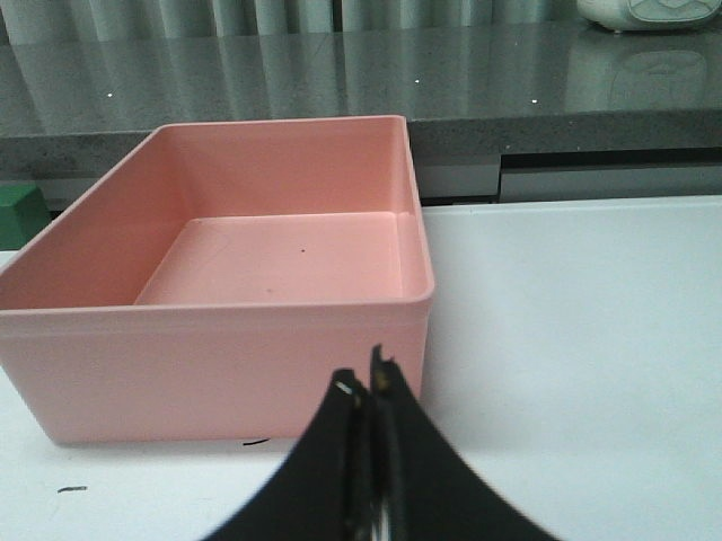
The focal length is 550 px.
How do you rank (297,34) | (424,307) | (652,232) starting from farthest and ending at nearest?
(297,34) → (652,232) → (424,307)

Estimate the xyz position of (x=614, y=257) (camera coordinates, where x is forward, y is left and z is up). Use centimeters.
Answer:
(48.6, -22.3, 0.0)

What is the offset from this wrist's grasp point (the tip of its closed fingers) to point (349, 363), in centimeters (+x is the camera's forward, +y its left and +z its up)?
(17.1, 0.7, -2.3)

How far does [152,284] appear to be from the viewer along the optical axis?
0.47 metres

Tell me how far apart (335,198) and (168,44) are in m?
0.67

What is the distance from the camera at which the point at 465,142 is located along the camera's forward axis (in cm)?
55.5

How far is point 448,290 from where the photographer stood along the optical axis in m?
0.46

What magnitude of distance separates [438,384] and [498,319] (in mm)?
87

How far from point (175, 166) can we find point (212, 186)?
0.04 metres

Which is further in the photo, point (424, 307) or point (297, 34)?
point (297, 34)

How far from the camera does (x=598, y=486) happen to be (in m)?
0.29

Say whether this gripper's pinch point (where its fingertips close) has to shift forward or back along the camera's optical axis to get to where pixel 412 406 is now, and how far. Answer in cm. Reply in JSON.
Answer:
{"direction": "back", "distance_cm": 2.2}

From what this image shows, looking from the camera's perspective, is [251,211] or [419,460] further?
[251,211]

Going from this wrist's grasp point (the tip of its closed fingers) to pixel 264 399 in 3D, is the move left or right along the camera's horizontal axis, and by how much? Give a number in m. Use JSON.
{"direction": "left", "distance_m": 0.054}

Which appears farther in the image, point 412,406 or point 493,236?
point 493,236

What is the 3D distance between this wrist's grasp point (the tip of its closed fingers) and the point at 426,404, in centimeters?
24.0

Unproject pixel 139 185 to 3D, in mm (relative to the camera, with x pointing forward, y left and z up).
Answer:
(475, 186, 61)

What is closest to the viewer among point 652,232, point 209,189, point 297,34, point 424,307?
point 424,307

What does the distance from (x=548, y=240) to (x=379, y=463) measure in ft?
1.52

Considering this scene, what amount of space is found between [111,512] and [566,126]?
1.610 ft

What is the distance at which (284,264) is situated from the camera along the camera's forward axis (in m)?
0.50

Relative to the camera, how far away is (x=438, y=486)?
0.07m

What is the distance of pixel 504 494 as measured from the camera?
0.946 ft

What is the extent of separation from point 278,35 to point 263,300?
786mm

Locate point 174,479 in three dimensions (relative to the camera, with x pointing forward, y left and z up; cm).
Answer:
(30.6, 10.0, -12.2)

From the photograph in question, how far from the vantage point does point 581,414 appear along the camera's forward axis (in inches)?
13.14

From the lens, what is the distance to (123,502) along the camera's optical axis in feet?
0.97
